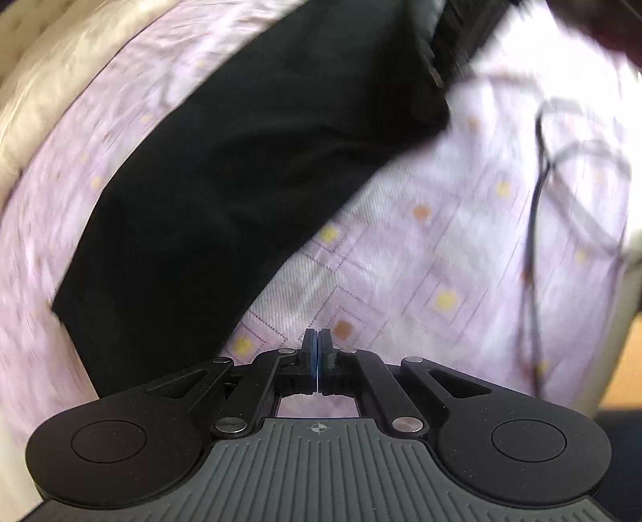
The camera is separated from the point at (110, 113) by 28.1 centimeters.
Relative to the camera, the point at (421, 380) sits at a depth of 7.7 centimeters.
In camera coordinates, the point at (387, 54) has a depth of 19.1 centimeters.
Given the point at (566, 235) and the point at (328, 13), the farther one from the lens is the point at (328, 13).
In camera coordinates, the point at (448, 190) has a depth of 16.0 centimeters.
